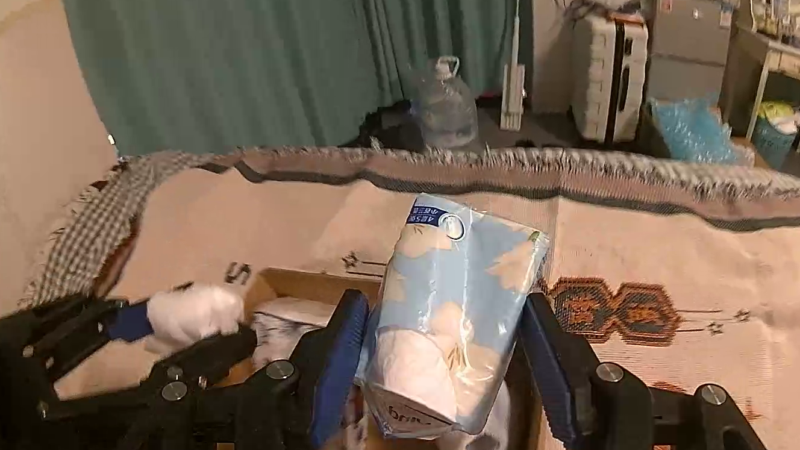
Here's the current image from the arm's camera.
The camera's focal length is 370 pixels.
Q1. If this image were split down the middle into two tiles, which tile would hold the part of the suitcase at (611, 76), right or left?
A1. Right.

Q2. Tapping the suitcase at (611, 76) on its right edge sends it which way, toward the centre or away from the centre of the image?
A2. Toward the centre.

